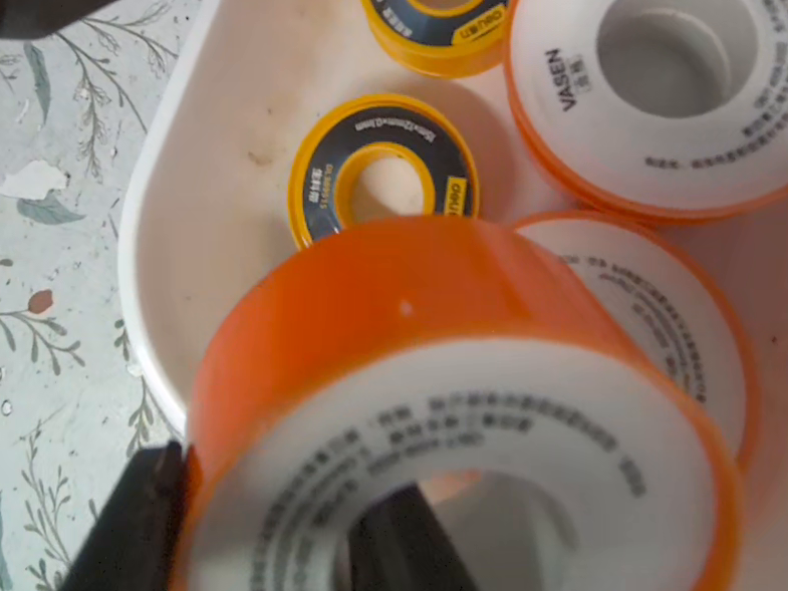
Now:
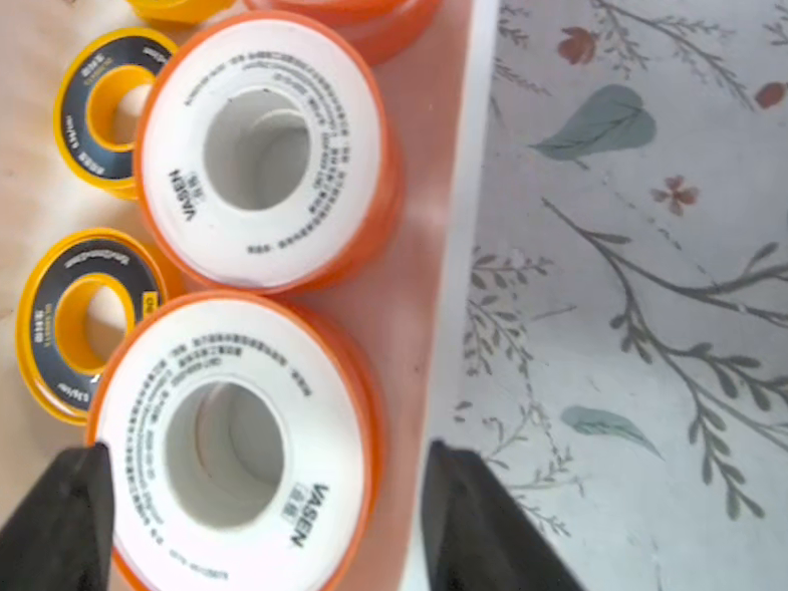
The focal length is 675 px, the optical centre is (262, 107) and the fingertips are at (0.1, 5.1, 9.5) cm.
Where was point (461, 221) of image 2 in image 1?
out of view
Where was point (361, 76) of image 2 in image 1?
out of view
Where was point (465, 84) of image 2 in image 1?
out of view
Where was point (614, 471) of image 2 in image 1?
out of view
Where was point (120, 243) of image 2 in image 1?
[427, 117]
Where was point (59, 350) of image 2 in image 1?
[337, 215]
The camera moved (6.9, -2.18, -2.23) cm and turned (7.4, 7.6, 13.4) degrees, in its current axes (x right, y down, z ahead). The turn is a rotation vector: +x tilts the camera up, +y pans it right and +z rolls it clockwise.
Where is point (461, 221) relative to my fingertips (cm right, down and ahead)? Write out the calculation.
Same point in image 1: out of view, so can't triangulate
Depth ≈ 14.9 cm
Right of the camera ≈ 4.4 cm
Down from the camera ≈ 2.3 cm
From the fingertips = (right, down, depth) - fingertips = (4.4, 2.3, 14.9) - (0.1, 5.1, 9.5) = (4.3, -2.8, 5.4) cm
If I closed now, would that point be between the fingertips? no
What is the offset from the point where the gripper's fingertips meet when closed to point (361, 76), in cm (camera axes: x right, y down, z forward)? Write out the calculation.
Same point in image 1: out of view, so can't triangulate
Depth ≈ 17.8 cm
Right of the camera = (x - centre x) × depth / focal length = (361 - 262) × 17.8 / 675 = 2.6 cm
Down from the camera = (y - centre y) × depth / focal length = (76 - 107) × 17.8 / 675 = -0.8 cm
From the fingertips = (right, down, depth) - fingertips = (2.6, -0.8, 17.8) - (0.1, 5.1, 9.5) = (2.5, -5.9, 8.3) cm
If I closed now, would that point be between the fingertips? no
